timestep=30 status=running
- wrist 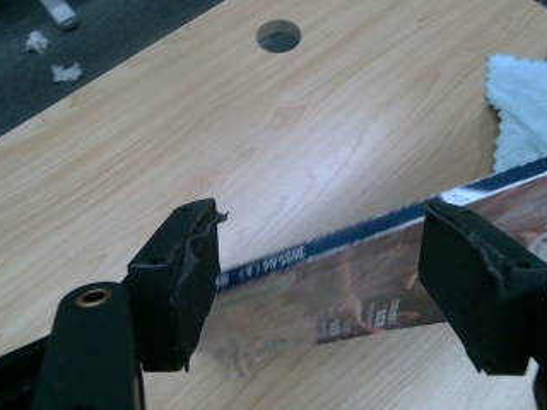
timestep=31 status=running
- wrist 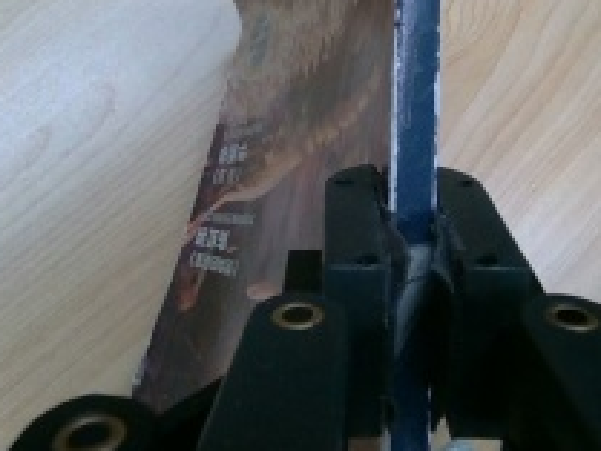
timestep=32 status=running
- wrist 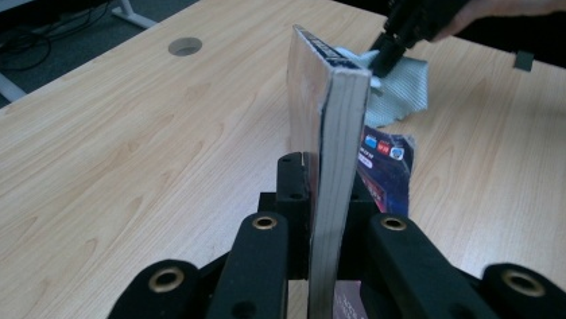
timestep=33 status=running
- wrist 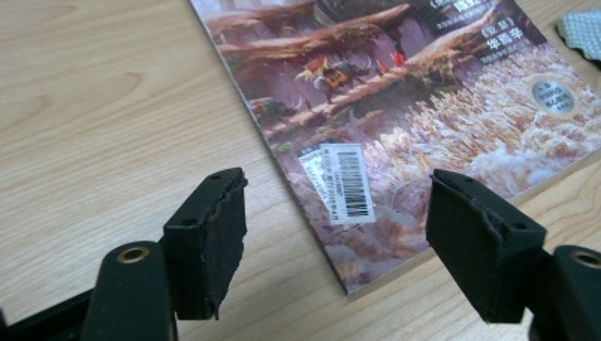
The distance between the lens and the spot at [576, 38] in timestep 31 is 34.8 centimeters.
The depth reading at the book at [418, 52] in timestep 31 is 8.9 centimeters.
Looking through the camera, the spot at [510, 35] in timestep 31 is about 33.7 centimeters away.
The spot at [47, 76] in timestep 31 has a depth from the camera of 27.4 centimeters.
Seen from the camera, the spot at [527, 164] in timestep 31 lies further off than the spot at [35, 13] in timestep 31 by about 5.2 centimeters.
